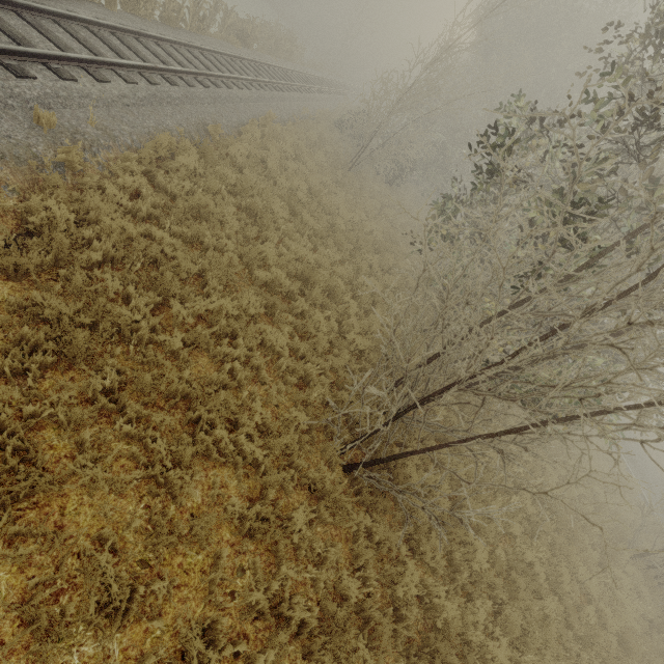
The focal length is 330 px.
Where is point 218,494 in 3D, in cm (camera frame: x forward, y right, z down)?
(468, -160, 229)

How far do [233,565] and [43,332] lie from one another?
12.6 feet

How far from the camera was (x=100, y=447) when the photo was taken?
421cm

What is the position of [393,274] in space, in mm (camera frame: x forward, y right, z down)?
(14156, 2632, -2455)

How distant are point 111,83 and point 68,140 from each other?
3.04 meters

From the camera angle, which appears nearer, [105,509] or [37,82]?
[105,509]

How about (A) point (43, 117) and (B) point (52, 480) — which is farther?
(A) point (43, 117)

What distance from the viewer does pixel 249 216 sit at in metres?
9.62

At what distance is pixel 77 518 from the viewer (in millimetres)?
3693

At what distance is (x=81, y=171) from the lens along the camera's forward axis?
249 inches

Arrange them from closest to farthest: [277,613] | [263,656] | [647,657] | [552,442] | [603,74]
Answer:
[263,656] < [277,613] < [603,74] < [647,657] < [552,442]

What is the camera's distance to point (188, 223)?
7.13 metres

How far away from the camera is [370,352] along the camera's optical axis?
850cm

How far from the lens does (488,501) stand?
26.4 feet

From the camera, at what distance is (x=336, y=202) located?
47.1 feet

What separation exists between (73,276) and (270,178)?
339 inches

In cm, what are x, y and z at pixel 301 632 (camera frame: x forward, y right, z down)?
(429, -40, 388)

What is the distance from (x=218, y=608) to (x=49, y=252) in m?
5.61

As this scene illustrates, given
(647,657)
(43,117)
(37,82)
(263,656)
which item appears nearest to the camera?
(263,656)

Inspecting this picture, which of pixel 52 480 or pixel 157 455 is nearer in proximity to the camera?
pixel 52 480

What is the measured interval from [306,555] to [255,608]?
42.0 inches

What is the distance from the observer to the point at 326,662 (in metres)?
4.08

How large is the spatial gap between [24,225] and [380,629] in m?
7.82
